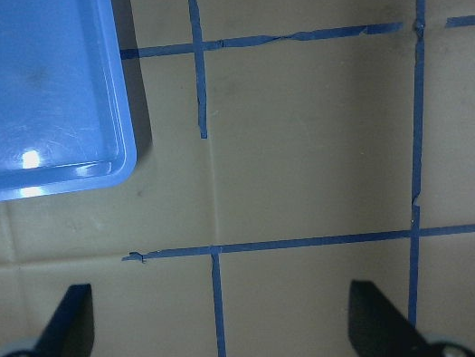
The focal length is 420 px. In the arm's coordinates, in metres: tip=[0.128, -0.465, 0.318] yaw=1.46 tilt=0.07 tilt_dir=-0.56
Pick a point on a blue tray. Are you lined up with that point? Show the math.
Blue tray: at (14, 110)
Where the gripper would land: (206, 147)
Error right in the picture ≈ -0.216 m
Error up in the picture ≈ 0.046 m
Picture right, in the arm's axes = (cos(yaw), sin(yaw)) = (cos(1.46), sin(1.46)) = (0.111, 0.994)
Picture up, in the arm's axes = (-sin(yaw), cos(yaw)) = (-0.994, 0.111)
Move = error right × picture right + error up × picture up = -0.216 × (0.111, 0.994) + 0.046 × (-0.994, 0.111) = (-0.070, -0.210) m
Goal = tip + move = (0.128, -0.465) + (-0.070, -0.210) = (0.058, -0.675) m
Length of the move = √((-0.070)² + (-0.210)²) = 0.221 m
Lined up (within 0.02 m)? 0.221 ≥ 0.02, so no
